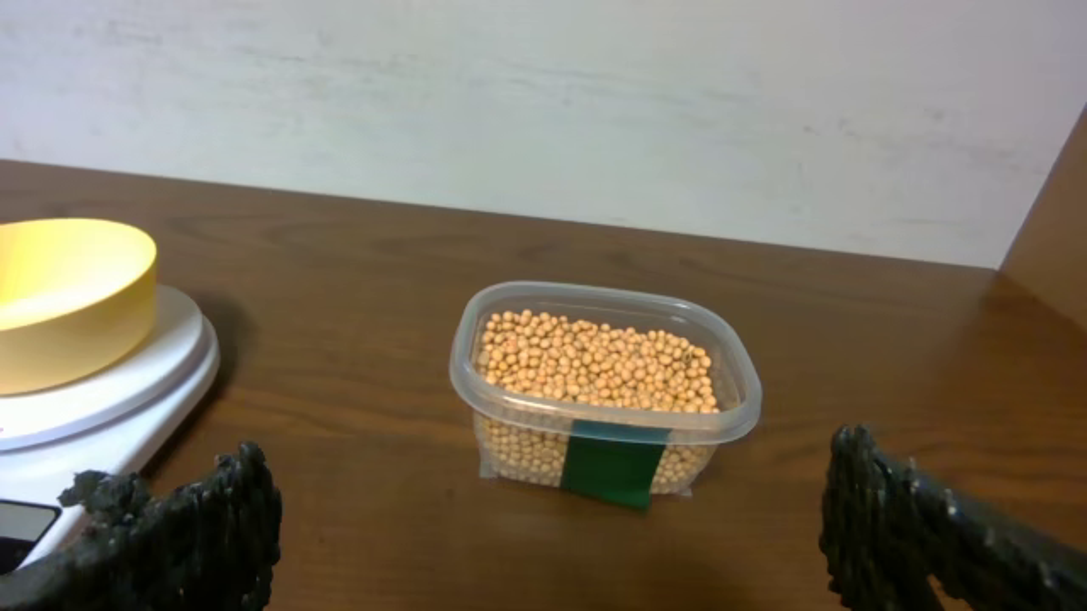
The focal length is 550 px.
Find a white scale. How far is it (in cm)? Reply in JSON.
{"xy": [95, 423], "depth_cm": 26.5}
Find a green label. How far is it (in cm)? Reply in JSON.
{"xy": [608, 469], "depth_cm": 27.6}
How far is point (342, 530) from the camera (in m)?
0.266
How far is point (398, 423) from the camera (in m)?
0.329
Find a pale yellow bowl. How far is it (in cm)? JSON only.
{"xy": [77, 262], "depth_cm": 32.3}
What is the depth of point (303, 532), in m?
0.263
